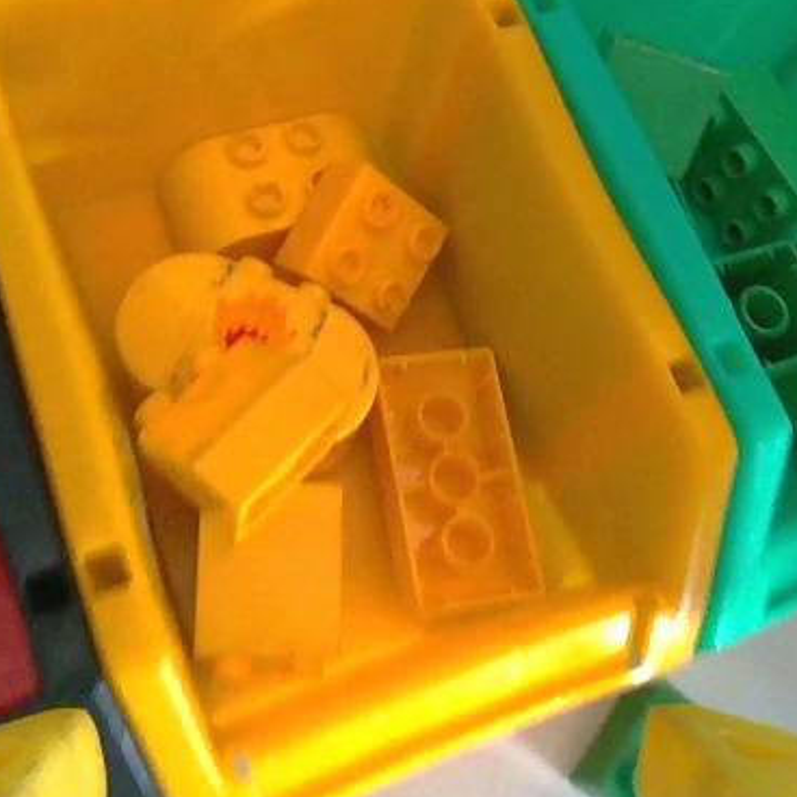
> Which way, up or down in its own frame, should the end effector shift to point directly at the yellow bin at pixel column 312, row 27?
up
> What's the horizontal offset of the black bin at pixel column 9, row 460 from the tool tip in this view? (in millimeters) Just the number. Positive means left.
+60
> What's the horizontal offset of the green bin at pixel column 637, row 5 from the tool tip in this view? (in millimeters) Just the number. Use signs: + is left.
-76
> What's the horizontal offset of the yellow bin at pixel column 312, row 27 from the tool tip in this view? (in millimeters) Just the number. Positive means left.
+13
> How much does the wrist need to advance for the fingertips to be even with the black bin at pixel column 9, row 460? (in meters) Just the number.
0.056
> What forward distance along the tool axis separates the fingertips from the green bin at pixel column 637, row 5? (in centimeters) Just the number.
19.7
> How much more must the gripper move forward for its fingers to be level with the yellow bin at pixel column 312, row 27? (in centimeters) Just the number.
15.2
